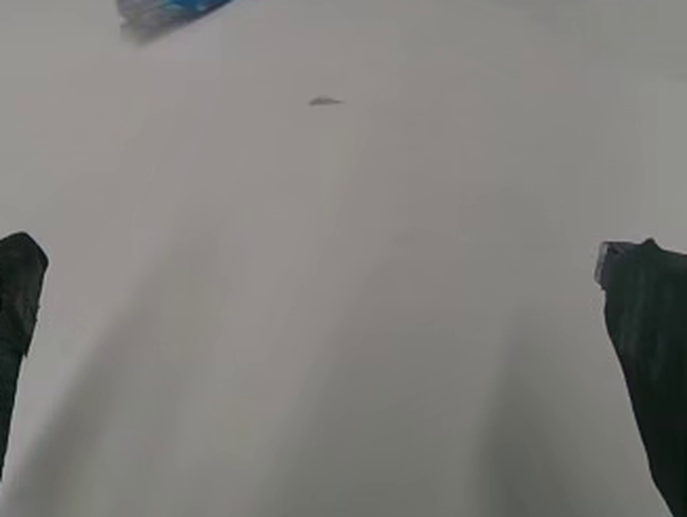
The spot at (139, 406) and the spot at (467, 131): how much farther off is the second one?
The spot at (467, 131) is 3.5 centimeters farther back.
Judging from the image, how far is the spot at (204, 368) from the spot at (467, 131)?
About 7.8 centimeters apart.
distance the spot at (440, 385) and the spot at (139, 406)
Somewhere around 5.4 centimeters.
depth of the spot at (204, 368)
About 15.3 centimeters from the camera.
Need depth of the spot at (440, 385) from the camera.
About 15.0 centimeters from the camera.
